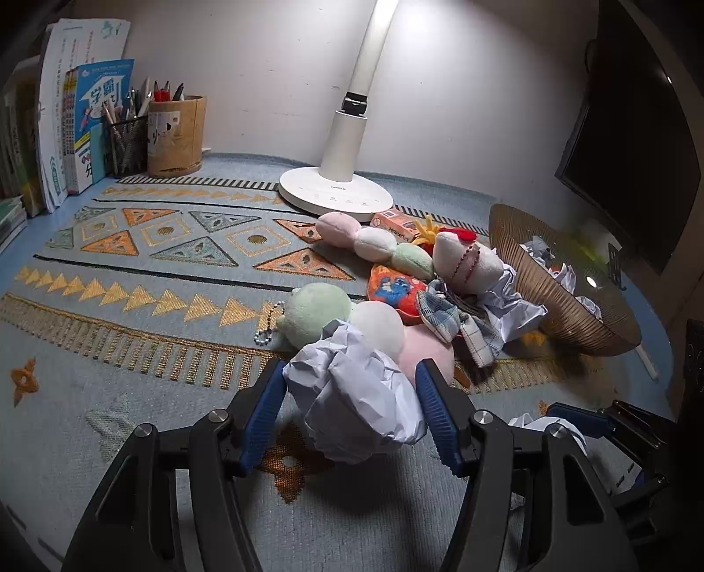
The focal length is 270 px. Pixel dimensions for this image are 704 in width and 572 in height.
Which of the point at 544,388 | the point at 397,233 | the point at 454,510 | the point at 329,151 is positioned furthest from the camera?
the point at 329,151

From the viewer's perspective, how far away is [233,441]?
67mm

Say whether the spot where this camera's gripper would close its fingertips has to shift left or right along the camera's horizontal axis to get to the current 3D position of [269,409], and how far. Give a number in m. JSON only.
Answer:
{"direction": "left", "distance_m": 0.030}

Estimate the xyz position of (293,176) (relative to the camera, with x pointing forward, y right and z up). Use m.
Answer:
(0.341, -0.076, 0.161)

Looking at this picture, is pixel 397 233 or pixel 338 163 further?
pixel 338 163

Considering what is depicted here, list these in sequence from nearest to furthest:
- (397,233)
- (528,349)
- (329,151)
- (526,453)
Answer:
(526,453) → (528,349) → (397,233) → (329,151)

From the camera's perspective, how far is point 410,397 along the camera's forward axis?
105 millimetres

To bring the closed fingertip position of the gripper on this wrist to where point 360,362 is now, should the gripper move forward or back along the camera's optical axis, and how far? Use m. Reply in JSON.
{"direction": "back", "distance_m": 0.029}

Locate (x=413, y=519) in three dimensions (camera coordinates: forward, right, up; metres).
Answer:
(0.101, 0.034, -0.117)

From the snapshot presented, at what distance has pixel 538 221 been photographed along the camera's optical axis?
13.83 inches

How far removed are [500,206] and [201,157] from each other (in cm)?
48.4

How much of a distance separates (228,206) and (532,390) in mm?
364

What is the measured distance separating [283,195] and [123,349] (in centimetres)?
25.2

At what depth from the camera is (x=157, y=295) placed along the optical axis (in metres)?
0.165

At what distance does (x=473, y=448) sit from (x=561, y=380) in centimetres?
22.5

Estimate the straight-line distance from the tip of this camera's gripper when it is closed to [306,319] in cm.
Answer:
3.8

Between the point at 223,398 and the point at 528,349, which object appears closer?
the point at 223,398

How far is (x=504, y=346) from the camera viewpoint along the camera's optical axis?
218 millimetres

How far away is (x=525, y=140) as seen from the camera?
386 mm

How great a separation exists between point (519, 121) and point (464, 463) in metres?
0.564

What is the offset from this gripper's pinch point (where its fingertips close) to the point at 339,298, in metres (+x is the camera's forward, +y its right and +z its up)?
(0.034, -0.006, 0.032)

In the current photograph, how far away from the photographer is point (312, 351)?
101mm

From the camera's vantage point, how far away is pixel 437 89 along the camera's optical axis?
0.334m

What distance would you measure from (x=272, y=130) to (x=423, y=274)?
1.145 ft

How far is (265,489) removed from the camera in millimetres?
100

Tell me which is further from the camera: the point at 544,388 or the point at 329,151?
the point at 329,151

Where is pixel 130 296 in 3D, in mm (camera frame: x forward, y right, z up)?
(155, -166, -2)
